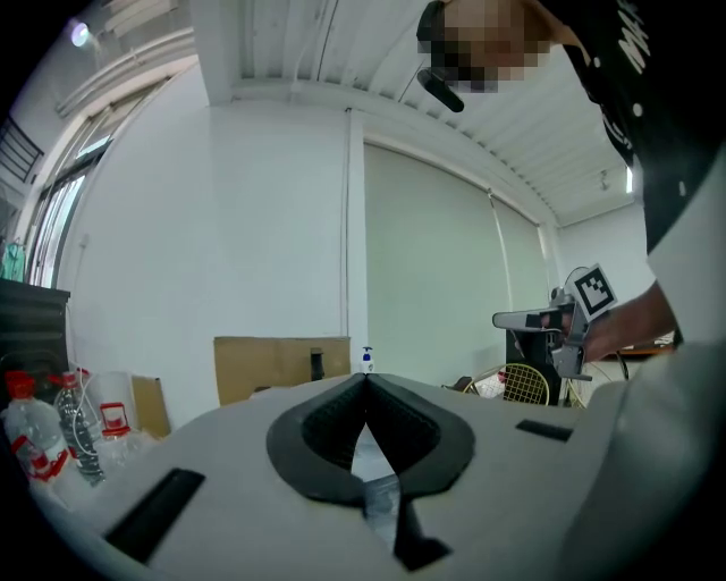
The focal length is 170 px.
What distance is the spot at <336, 201> from the camera at in meters? Answer in JSON.
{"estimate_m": 0.90}
Distance of the spot at <481, 153> from camera < 0.8 m? Answer in JSON.
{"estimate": false}
How far is the spot at <458, 224> to the spot at <469, 308> in meters? Answer in JSON.
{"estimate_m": 0.77}
Find which of the spot at <458, 224> and the spot at <450, 343> lies farther from the camera. Answer in JSON.
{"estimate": "spot at <458, 224>"}
Find the depth of the spot at <438, 311>. In meters, please. Answer in JSON.
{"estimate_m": 1.19}
What's the camera's distance to the spot at <469, 308> in meters? Answer in JSON.
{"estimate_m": 1.31}
The spot at <445, 216> to the spot at <481, 153>, how far in meters? Answer in JSON.
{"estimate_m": 1.21}
